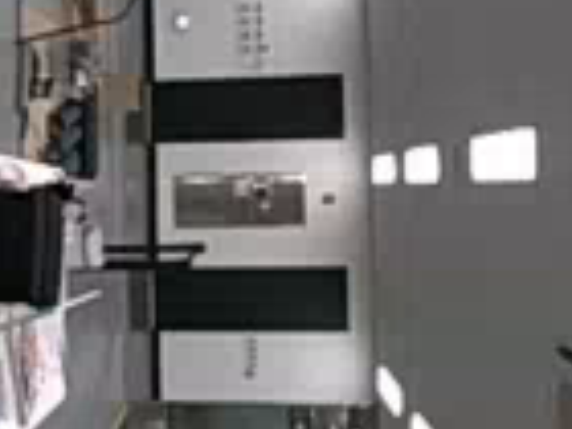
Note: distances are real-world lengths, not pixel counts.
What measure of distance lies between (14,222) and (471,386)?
504.4 cm

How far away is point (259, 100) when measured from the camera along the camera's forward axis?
906.0cm

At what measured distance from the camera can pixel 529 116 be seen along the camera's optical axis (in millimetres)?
4830

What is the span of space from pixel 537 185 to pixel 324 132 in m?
4.521

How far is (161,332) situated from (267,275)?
1242mm

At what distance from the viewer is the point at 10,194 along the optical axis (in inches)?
58.61

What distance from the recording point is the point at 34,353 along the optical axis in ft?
6.276

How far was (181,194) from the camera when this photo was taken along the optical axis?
29.714 feet

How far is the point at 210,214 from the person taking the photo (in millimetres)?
9124

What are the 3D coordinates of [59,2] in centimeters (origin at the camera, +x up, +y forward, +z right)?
(127.2, 508.8, -135.2)

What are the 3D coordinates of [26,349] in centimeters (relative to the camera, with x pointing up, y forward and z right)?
(-28.9, 183.3, -55.2)

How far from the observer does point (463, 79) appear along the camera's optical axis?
6.026m

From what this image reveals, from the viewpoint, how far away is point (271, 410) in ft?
30.782

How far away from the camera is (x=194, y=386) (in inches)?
363.98

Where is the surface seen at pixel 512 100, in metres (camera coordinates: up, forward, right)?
(0.631, 5.101, 1.193)
